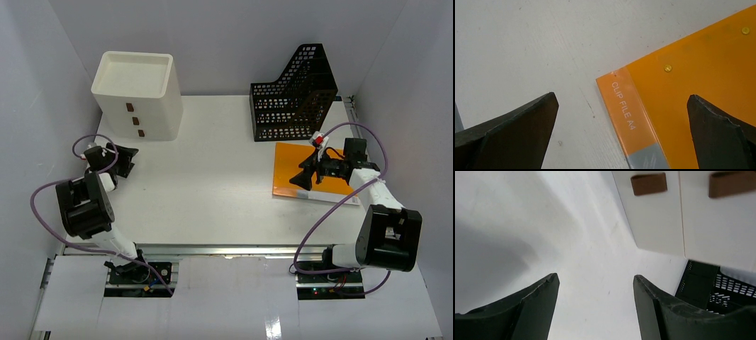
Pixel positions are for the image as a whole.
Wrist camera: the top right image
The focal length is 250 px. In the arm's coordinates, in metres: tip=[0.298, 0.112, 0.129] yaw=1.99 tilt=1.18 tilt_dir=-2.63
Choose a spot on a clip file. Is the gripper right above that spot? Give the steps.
Clip file: at (745, 70)
Where the gripper would land: (645, 117)
Offset right in the image ~ 0.098 m
Offset up in the image ~ 0.045 m
Image right, in the arm's axes = (cos(yaw), sin(yaw)) = (cos(1.99), sin(1.99)) = (-0.407, 0.913)
Image up, in the arm's axes = (-sin(yaw), cos(yaw)) = (-0.913, -0.407)
Move = offset right * image right + offset up * image up = 0.098 * (-0.407, 0.913) + 0.045 * (-0.913, -0.407) = (-0.081, 0.071) m
Target = tip + move = (0.298, 0.112) + (-0.081, 0.071) = (0.217, 0.183) m
Distance to move = sqrt((-0.081)**2 + 0.071**2) = 0.108 m
Lined up (within 0.02 m)? 0.108 >= 0.02, so no
